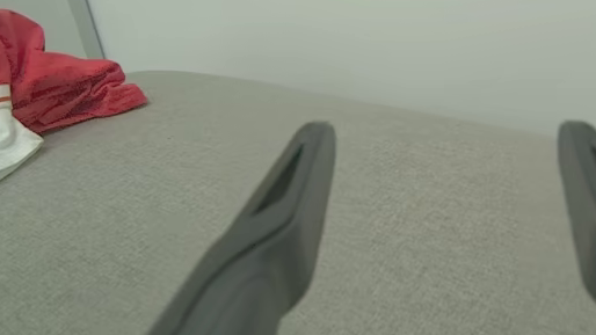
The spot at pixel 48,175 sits 485 mm from the camera.
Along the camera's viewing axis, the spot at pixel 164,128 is 534 mm out.
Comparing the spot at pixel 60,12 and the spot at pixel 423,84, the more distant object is the spot at pixel 60,12.
